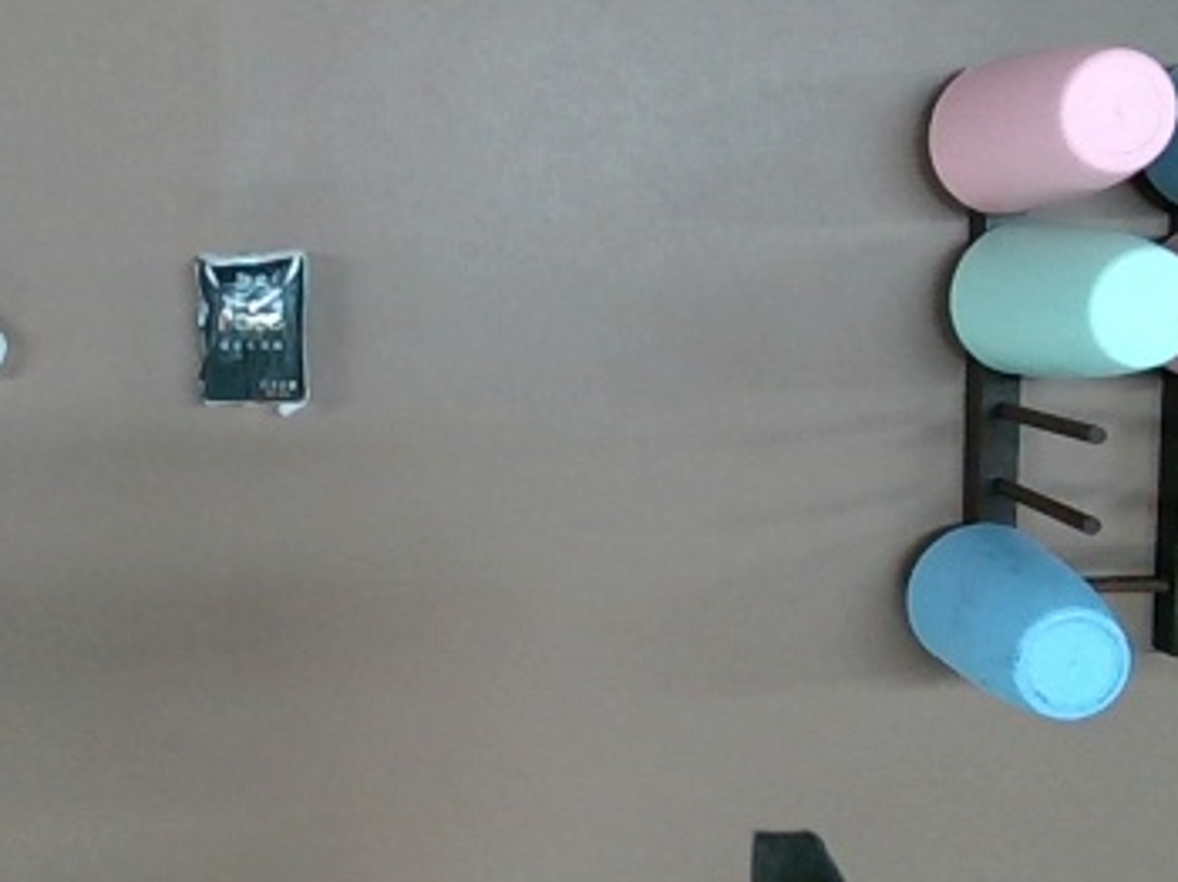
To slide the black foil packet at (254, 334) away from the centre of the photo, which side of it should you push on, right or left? right
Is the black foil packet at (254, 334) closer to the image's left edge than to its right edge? yes
